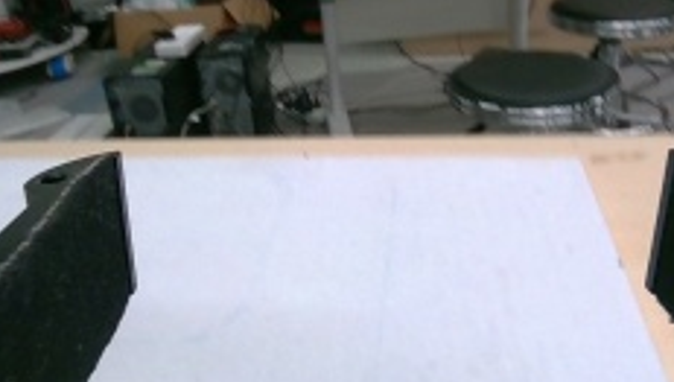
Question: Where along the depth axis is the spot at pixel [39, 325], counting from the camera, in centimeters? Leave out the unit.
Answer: 7.4

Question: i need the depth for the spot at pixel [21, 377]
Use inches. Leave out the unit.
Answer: 2.7

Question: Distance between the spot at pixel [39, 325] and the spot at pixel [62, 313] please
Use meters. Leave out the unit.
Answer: 0.006

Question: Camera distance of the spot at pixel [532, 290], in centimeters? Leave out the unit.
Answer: 32.8

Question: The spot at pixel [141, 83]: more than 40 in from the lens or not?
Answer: Yes.

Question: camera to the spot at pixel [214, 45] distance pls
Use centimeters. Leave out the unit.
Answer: 187.5

